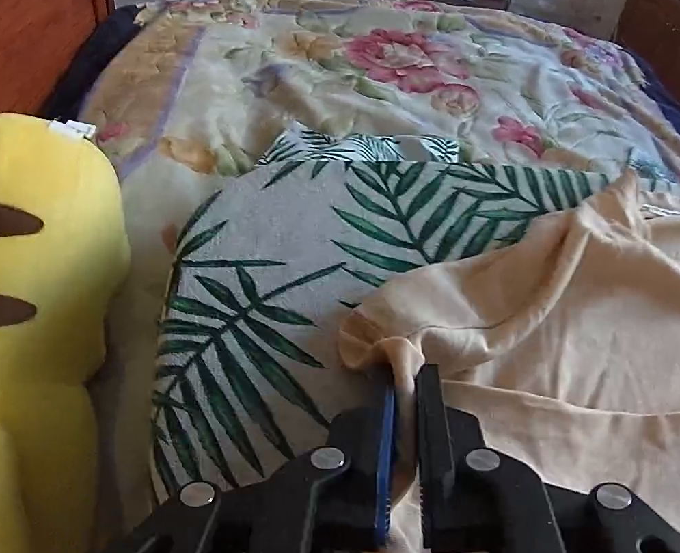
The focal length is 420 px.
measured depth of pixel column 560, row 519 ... 2.3 inches.
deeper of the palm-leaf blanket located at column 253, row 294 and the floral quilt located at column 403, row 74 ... The floral quilt.
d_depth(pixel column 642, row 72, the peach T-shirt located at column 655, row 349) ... 30.5 inches.
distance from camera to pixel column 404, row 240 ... 6.3 inches.
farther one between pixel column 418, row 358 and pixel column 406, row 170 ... Pixel column 406, row 170.
